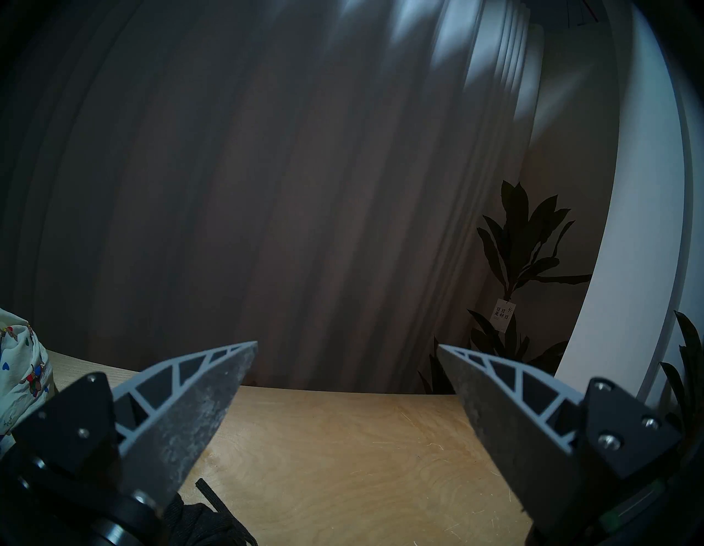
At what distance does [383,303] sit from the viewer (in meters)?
1.138

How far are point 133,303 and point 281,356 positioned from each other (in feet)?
1.772

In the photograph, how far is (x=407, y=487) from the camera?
1.126 ft

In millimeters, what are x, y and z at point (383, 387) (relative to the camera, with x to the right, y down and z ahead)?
(168, 540, 1227)

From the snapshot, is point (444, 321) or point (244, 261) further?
point (444, 321)

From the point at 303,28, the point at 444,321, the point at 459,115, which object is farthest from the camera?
the point at 444,321

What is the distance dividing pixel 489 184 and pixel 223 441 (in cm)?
143.6

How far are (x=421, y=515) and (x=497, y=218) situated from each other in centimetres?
137.2

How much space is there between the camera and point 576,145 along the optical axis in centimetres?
117.8

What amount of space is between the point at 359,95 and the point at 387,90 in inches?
4.73

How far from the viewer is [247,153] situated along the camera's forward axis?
0.841 metres

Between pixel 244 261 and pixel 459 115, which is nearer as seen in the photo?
pixel 244 261

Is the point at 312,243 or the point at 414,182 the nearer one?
the point at 312,243

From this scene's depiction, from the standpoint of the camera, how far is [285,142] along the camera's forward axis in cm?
87.8

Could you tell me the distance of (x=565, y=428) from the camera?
0.056 meters

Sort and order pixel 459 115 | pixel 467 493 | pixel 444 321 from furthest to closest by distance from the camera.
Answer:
pixel 444 321 > pixel 459 115 > pixel 467 493

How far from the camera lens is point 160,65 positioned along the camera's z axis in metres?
0.668

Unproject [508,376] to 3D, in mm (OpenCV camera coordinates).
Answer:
(49, 32, 76)

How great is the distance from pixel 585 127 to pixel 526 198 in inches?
28.24

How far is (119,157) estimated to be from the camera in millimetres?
681

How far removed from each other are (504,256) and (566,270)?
1.259 ft

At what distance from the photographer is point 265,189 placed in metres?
0.885

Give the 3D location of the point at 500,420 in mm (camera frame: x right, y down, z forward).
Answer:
(44, 42, 69)
